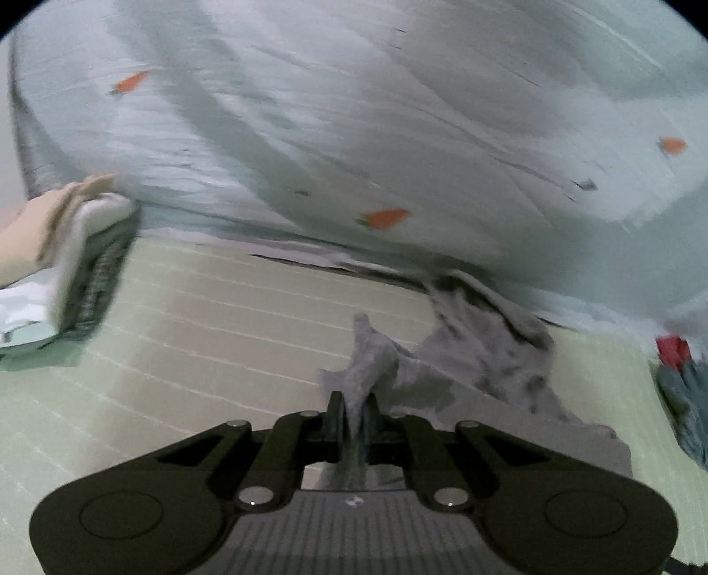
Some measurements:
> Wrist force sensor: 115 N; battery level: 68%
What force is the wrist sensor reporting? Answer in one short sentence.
The wrist force sensor reads 115 N.
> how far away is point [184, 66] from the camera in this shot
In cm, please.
30.0 centimetres
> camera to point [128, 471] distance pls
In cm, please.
5.9 centimetres
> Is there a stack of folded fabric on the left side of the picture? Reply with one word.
Yes
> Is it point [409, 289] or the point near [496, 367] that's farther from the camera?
point [409, 289]
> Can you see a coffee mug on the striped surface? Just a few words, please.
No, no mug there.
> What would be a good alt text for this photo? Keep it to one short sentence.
A black robotic gripper reaches toward a crumpled grey cloth on a pale striped surface.
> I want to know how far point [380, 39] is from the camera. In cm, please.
27.7 centimetres
